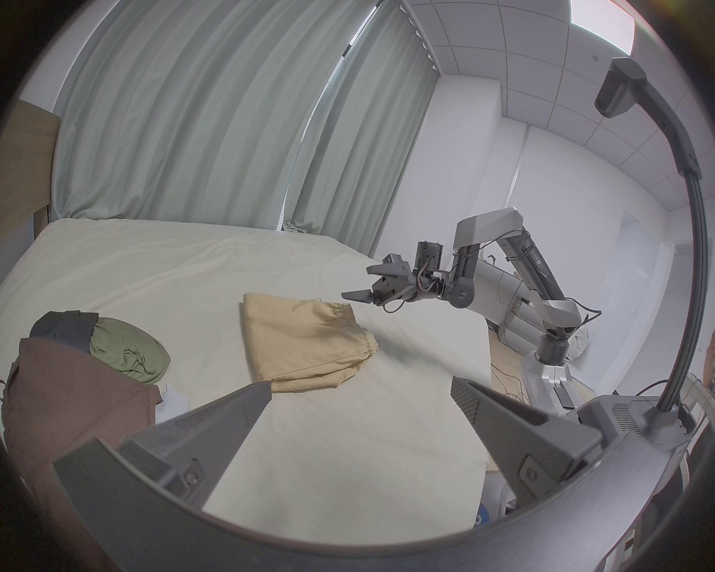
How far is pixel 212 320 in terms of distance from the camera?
32.8 centimetres

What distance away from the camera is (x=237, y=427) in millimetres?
61

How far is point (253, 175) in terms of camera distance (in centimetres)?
100.3

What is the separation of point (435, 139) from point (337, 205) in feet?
4.889

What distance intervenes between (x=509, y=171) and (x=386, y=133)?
6.016 feet

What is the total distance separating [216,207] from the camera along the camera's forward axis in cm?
93.8

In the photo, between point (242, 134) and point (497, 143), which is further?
point (497, 143)

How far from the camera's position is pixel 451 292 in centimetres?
37.3

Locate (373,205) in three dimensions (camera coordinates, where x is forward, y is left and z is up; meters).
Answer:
(2.065, -0.180, 0.907)

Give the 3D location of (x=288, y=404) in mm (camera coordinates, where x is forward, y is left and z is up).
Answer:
(249, 102, -175)

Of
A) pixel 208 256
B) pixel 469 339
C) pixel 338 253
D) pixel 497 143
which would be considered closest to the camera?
pixel 208 256

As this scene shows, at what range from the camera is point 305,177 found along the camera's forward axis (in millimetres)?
1273

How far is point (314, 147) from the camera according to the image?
1172 mm

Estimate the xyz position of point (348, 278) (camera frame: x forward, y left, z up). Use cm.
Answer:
(85.7, 4.0, 3.5)

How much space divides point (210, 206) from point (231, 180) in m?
0.191

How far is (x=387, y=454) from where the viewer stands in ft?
0.719

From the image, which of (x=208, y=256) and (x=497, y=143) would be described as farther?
(x=497, y=143)

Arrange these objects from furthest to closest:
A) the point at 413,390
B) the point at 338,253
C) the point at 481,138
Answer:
the point at 481,138, the point at 338,253, the point at 413,390

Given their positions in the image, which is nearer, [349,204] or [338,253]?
[338,253]

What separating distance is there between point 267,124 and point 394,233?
173.9 centimetres

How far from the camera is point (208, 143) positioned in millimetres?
705

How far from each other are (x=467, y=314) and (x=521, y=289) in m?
1.547

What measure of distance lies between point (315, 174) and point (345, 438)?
60.58 inches
